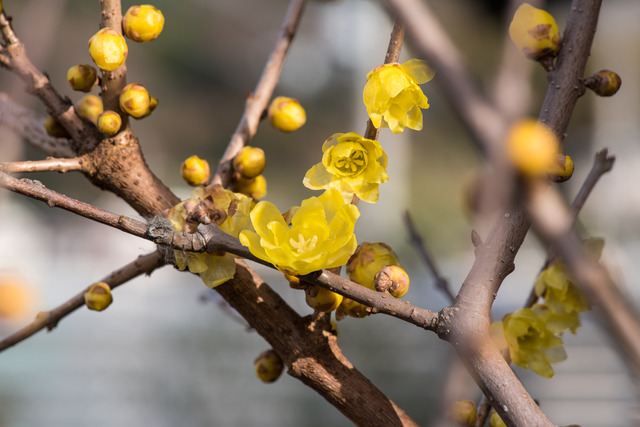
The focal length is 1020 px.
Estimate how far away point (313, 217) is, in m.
0.22
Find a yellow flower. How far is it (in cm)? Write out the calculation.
Pixel: (304, 234)
Endpoints: (241, 242), (353, 227)
Apparent size = √((353 - 241)² + (242 - 227)²) = 113 px
True size ≈ 2.4 cm
Distance from the camera = focal length · true size / apparent size = 1020 · 2.4 / 113 = 21.7 cm
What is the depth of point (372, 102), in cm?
22.5
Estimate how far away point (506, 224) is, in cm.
22.6
